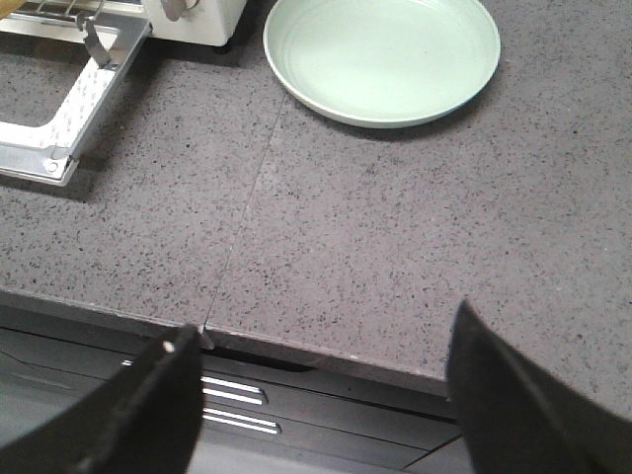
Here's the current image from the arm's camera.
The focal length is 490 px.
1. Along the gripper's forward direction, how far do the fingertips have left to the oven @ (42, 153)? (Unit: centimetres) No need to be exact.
About 23 cm, forward only.
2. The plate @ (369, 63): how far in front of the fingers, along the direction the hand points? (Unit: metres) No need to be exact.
0.35 m along the approach axis.
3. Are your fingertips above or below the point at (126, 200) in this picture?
The fingertips appear below the point at (126, 200) in the picture.
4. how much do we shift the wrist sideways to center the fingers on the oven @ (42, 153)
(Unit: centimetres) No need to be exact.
It comes to 19 cm left.
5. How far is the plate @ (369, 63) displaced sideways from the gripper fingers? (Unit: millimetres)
44 mm right or so.
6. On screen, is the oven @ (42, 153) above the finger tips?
Yes.
